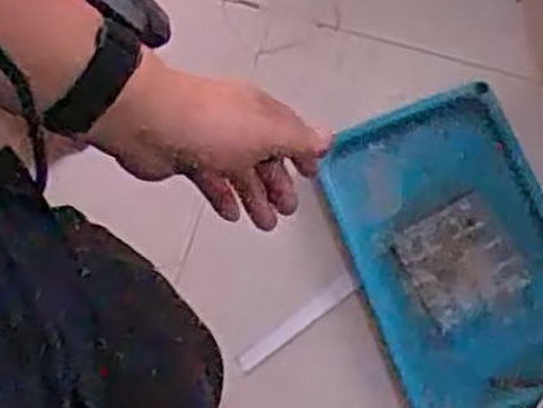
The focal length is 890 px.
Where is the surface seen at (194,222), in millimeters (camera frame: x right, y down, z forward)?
(-106, 25, 1255)

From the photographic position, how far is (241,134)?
0.524 metres

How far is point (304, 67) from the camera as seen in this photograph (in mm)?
1428

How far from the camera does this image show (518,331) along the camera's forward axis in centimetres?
119.2

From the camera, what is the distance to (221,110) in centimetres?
52.3

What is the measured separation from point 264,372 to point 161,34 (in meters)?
0.775

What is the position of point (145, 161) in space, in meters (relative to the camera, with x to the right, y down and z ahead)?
(-0.074, -0.025, 0.533)

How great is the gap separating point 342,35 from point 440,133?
248 mm

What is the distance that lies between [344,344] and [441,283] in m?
0.159

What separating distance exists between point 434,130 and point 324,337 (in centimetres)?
33.3

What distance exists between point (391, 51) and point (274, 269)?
0.396 m

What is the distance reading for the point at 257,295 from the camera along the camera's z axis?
4.117 feet

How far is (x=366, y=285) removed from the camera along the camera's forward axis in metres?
1.257

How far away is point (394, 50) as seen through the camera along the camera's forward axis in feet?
4.515

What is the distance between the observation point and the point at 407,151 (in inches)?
50.03

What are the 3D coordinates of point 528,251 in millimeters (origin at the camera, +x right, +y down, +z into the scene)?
(354, 66, 1206)

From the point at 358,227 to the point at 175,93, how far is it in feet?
2.560

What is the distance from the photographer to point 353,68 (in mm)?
1402
